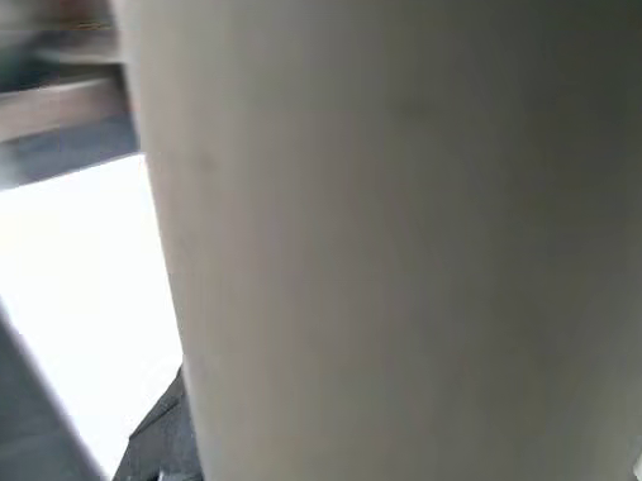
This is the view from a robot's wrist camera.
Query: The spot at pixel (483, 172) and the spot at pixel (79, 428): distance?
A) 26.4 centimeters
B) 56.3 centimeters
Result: A
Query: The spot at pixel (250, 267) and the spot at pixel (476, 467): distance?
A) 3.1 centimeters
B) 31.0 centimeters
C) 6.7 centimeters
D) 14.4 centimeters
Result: A
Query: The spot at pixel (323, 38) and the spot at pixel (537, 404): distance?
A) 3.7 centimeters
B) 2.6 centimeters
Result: A
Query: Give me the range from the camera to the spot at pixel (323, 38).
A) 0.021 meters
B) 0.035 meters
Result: B
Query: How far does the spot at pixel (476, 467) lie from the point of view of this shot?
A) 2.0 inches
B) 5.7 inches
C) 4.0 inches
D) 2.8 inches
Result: A
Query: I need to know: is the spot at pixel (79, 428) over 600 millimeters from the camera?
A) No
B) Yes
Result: A
